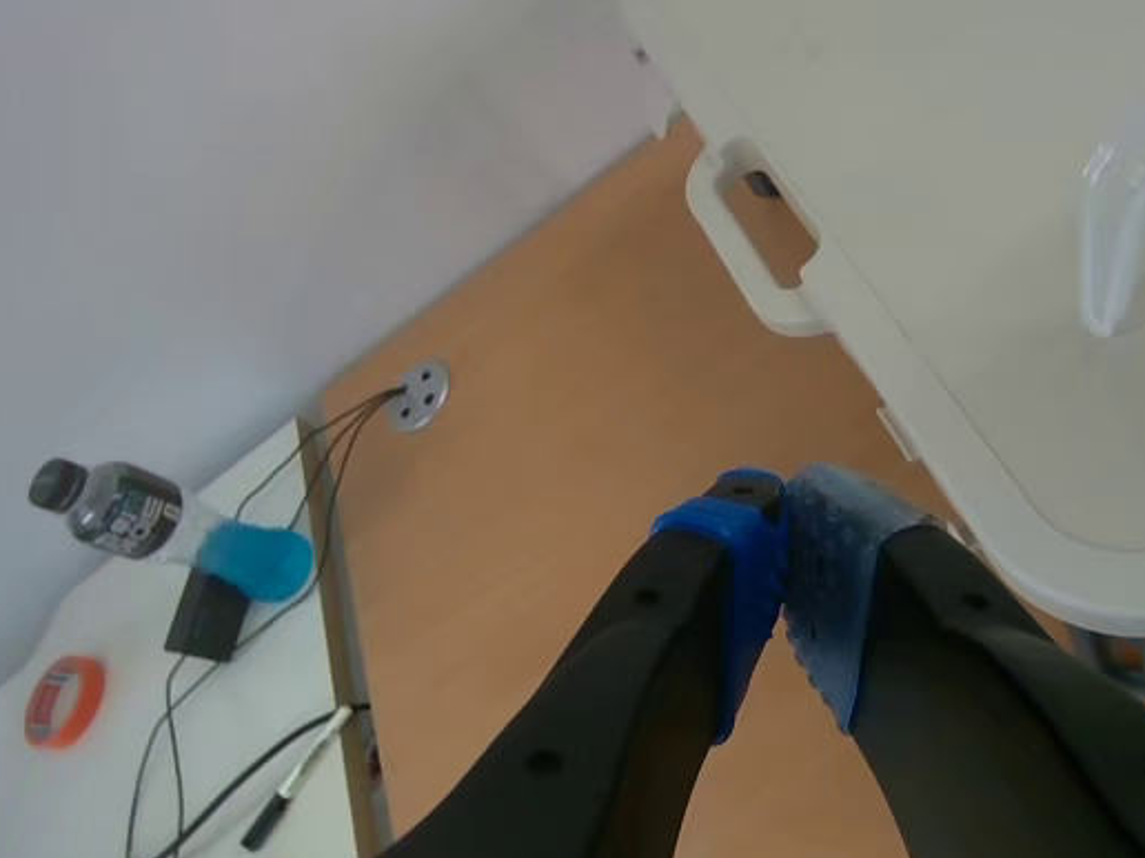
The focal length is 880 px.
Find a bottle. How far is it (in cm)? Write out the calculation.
Position in the image: (134, 515)
Endpoints: (35, 473), (304, 585)
Span in pixels = √((304 - 35)² + (585 - 473)²) = 291 px
Real span ≈ 22.4 cm
Distance from the camera = focal length × real span / span in pixels = 880 × 22.4 / 291 = 67.7 cm
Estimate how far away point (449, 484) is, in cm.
76.5
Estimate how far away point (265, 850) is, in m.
0.685
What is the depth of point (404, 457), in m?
0.807
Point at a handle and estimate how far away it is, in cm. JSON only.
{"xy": [779, 307], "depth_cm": 41.4}
